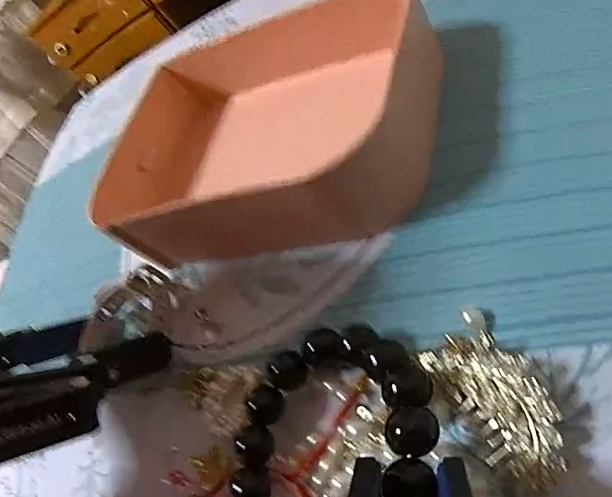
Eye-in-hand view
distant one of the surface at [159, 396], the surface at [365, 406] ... The surface at [159, 396].
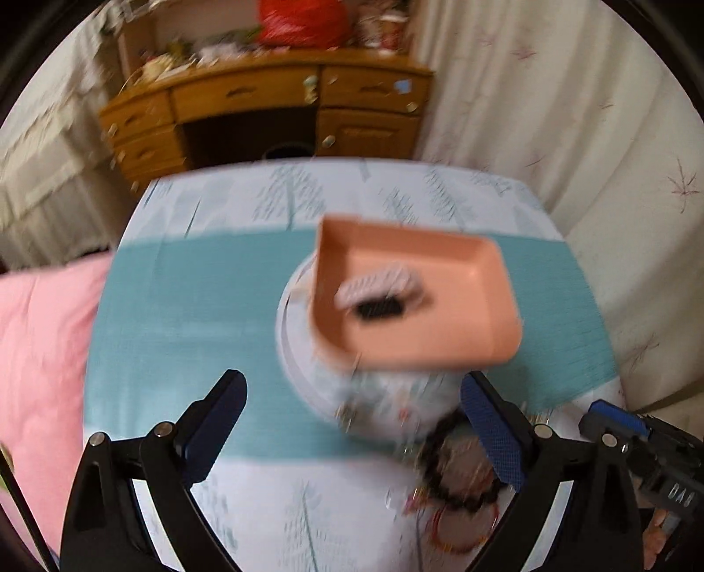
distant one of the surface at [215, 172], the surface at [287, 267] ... The surface at [215, 172].
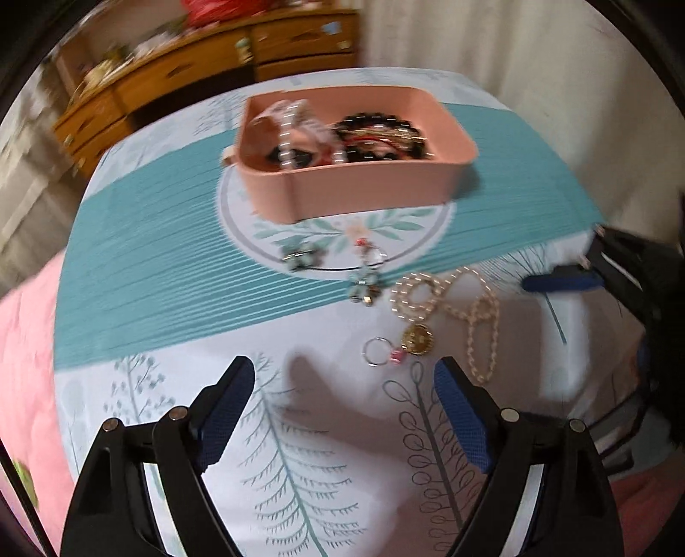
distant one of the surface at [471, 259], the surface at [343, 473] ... The surface at [471, 259].
